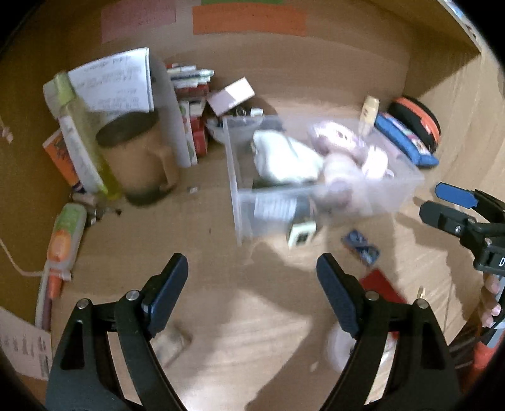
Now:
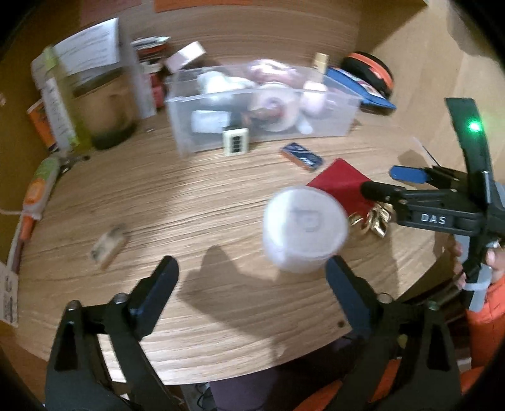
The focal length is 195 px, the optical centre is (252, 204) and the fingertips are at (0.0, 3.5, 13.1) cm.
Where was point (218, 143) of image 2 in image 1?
[280, 231]
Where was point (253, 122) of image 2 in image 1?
[319, 209]
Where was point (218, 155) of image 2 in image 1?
[279, 245]
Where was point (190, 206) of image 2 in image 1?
[255, 309]
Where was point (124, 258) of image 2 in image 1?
[187, 360]
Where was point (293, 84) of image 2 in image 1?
[358, 158]
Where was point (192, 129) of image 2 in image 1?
[253, 216]
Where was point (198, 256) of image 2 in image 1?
[264, 365]
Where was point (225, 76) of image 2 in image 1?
[287, 143]
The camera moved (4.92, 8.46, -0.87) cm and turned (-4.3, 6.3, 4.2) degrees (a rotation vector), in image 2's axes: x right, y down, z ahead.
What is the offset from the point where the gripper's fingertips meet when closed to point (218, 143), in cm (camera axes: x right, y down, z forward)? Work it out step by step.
In image 1: (280, 231)
Lens distortion: small
With the camera's turn undone = (280, 231) rotated by (4.3, -6.3, -4.2) degrees = (260, 215)
Shift in y = 215 - 143 = 72 px
Pixels from centre = 215 - 204 = 11 px
Depth = (focal length * move down - pixels from centre * move ahead) / shift = (195 * 8.46 - 11 * (-0.87)) / 72 = (1649.7 - (-9.57)) / 72 = 1659.27 / 72 = 23.0 cm
Right of the camera: about -4.3 cm
Down from the camera: about -7.7 cm
From the fingertips = (right, down, depth) - fingertips = (-4.3, -7.7, 23.0) - (0.0, 3.5, 13.1) = (-4.3, -11.2, 9.9) cm
Would closing now pinch that exact spot? no
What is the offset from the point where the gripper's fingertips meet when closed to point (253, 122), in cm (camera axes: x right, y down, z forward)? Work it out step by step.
In image 1: (319, 209)
Lens distortion: too large to triangulate
Estimated depth: about 21.5 cm
Right of the camera: about 0.1 cm
Down from the camera: about -9.7 cm
From the fingertips = (right, down, depth) - fingertips = (0.1, -9.7, 21.5) - (0.0, 3.5, 13.1) = (0.1, -13.2, 8.4) cm
Would closing now pinch that exact spot? no
